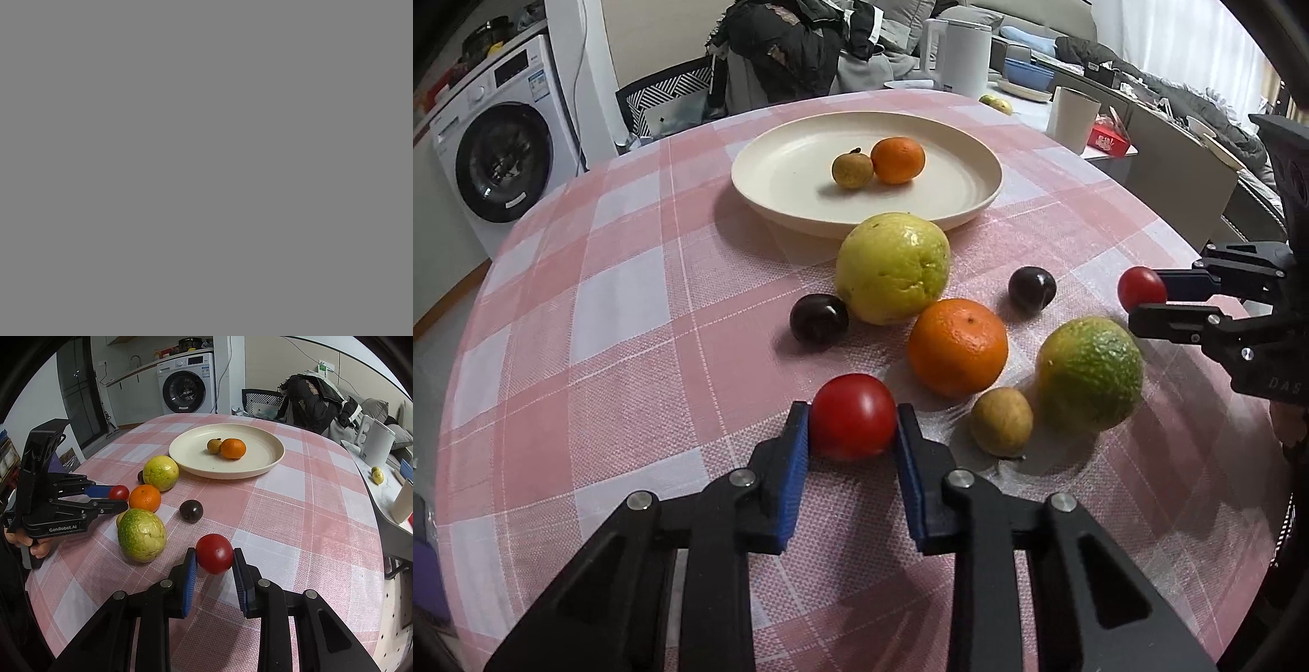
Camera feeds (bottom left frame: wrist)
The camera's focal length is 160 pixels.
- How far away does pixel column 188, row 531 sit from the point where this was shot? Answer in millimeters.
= 178
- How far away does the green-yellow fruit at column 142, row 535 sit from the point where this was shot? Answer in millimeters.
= 130
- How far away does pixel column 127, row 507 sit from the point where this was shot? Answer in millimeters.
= 193
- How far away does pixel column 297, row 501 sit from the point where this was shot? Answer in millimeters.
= 198
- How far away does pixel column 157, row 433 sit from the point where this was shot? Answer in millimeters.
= 392
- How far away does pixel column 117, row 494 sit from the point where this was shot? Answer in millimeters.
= 185
